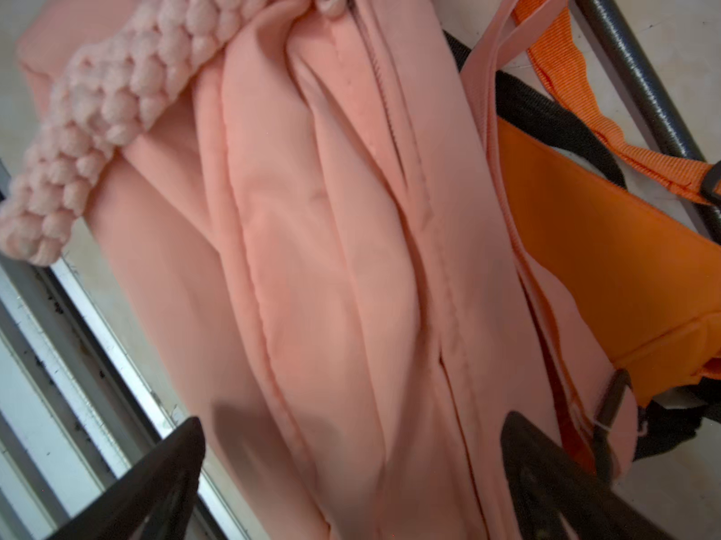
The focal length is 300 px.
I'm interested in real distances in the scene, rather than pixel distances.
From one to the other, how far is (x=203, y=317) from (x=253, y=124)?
0.055 metres

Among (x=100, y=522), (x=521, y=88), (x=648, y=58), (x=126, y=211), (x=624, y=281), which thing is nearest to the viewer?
(x=100, y=522)

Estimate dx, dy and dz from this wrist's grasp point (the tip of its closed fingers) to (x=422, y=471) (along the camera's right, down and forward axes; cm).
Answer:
(2.4, 1.3, 0.7)

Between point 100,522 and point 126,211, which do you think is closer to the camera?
point 100,522

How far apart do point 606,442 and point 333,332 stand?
4.22 inches

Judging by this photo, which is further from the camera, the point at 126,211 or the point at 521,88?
the point at 521,88

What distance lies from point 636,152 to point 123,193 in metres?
0.236

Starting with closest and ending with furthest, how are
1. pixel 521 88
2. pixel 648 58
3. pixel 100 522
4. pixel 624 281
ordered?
pixel 100 522
pixel 624 281
pixel 521 88
pixel 648 58

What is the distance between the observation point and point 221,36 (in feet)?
0.248

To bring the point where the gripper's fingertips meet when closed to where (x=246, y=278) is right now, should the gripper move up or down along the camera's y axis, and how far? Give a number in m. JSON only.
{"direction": "up", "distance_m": 0.047}

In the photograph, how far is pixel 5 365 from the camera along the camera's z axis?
150mm

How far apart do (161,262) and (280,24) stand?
72 mm

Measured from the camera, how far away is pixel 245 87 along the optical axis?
79 millimetres

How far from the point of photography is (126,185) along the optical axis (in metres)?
0.084

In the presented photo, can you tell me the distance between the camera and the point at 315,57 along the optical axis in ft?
0.281

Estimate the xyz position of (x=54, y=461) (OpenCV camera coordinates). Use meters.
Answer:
(-0.161, 0.094, 0.153)

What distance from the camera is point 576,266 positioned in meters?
0.146

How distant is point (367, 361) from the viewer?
9.3cm

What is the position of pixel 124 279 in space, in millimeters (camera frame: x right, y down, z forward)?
(-72, 3, 89)

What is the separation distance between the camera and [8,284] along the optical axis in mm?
150

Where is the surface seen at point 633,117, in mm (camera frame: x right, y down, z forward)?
(165, -86, 190)

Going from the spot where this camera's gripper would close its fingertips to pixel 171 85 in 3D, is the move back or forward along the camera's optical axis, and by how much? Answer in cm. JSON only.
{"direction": "back", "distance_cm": 2.0}

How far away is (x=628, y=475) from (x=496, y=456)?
6.17 inches

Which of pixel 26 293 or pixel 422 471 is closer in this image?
pixel 422 471

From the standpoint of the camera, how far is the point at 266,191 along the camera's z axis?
3.30 inches

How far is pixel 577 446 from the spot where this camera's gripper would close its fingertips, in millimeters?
95
